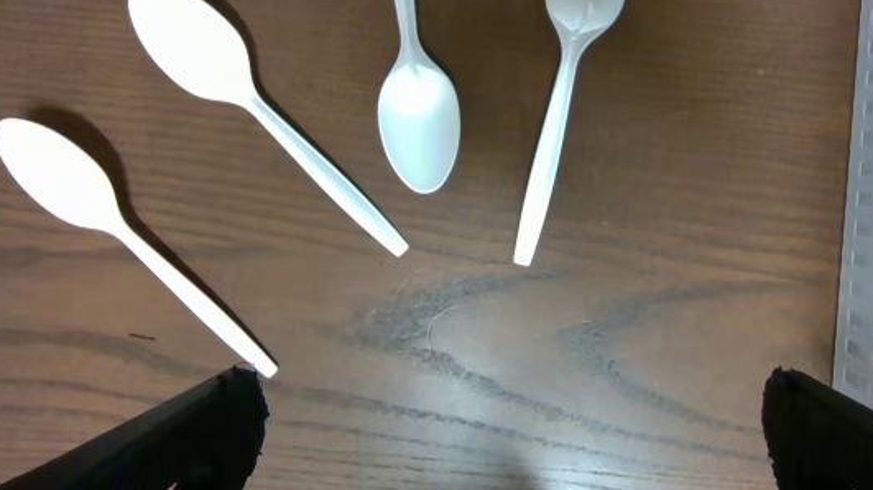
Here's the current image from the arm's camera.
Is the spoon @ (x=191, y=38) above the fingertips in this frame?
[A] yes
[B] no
A
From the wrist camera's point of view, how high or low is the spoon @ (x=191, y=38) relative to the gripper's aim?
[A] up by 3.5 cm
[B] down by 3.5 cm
A
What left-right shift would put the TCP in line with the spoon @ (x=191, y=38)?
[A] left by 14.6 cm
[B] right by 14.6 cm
A
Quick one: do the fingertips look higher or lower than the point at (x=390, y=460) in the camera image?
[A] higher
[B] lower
A
